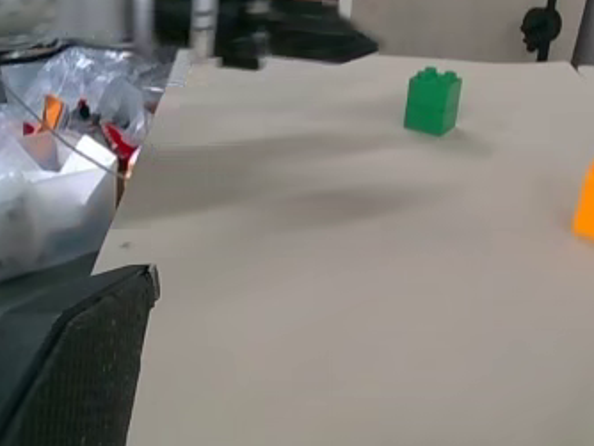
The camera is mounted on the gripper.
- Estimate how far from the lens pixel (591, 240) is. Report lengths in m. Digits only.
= 0.382
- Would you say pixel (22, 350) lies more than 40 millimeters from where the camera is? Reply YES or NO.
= YES
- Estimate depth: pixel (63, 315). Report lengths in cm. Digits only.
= 7.8
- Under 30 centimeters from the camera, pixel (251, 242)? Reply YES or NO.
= NO
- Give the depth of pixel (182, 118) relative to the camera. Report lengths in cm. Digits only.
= 51.6
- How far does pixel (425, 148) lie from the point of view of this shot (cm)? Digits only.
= 49.7
